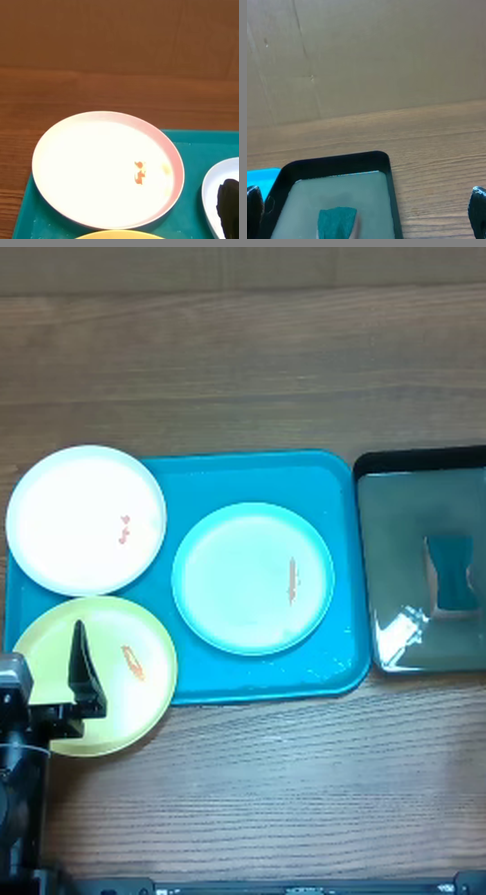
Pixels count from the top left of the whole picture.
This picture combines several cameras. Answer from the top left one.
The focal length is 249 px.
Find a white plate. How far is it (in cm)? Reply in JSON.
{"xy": [108, 166], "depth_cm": 32.7}
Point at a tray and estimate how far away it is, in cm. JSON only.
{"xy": [212, 151], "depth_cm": 37.8}
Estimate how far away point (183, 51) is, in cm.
59.5
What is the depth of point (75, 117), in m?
0.37
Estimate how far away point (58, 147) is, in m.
0.34
